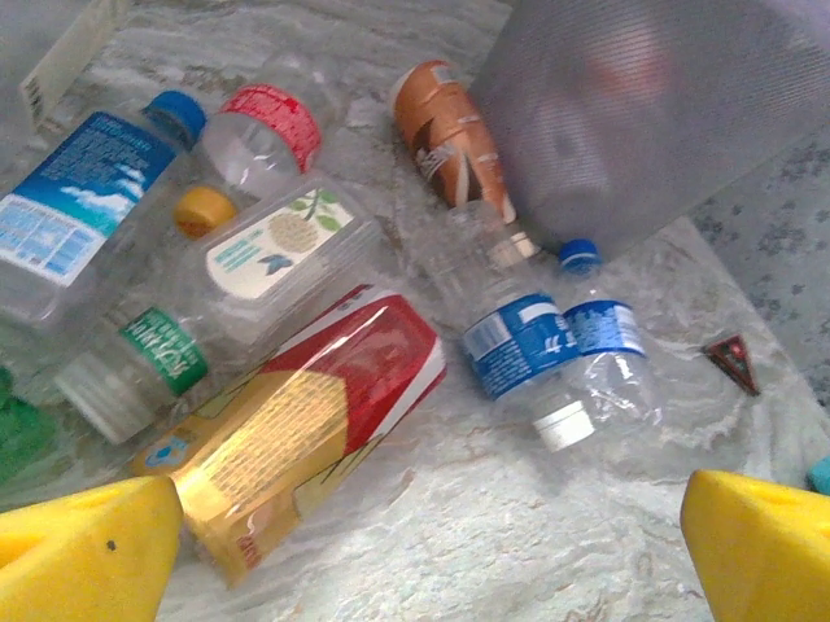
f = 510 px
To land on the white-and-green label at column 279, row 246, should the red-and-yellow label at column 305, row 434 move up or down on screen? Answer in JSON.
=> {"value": "up"}
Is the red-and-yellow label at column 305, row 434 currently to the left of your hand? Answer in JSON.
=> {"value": true}
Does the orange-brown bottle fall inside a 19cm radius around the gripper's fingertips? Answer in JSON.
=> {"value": false}
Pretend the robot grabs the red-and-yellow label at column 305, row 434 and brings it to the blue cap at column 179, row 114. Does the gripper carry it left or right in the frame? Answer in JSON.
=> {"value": "left"}
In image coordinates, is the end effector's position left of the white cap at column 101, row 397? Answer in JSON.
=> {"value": false}
